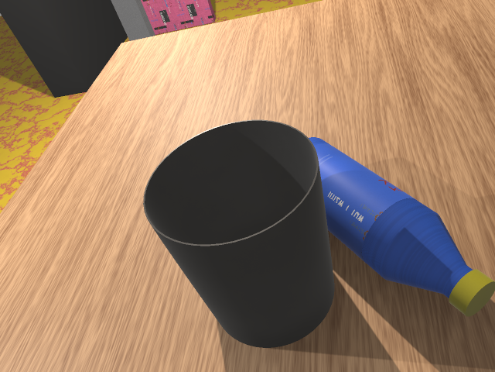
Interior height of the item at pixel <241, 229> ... 13.4 cm
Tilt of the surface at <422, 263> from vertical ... 42 degrees
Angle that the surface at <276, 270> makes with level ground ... 87 degrees
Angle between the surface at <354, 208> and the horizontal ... 34 degrees
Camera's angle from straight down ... 49 degrees
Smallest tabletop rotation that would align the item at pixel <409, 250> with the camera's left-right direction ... 58 degrees
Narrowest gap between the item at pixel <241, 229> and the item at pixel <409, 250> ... 1.0 cm
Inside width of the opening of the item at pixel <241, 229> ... 11.7 cm
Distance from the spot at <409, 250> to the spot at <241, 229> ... 15.2 cm
